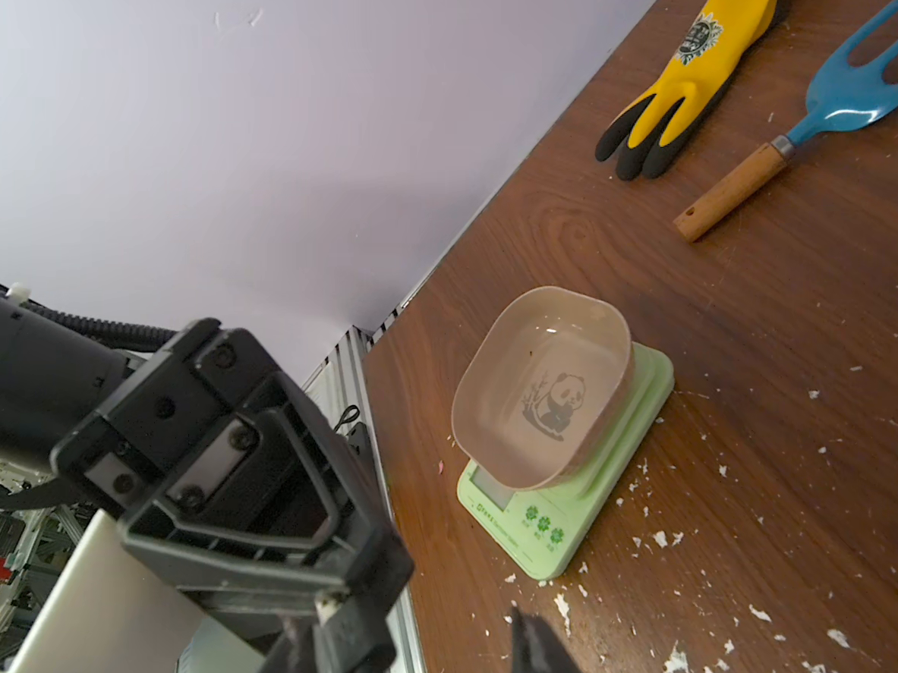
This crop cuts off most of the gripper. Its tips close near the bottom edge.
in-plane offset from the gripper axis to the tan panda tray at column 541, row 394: right 115 millimeters, down 120 millimeters
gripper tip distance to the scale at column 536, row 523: 317 millimeters
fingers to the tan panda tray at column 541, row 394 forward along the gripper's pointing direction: 301 millimeters
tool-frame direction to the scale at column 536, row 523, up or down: down
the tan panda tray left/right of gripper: right
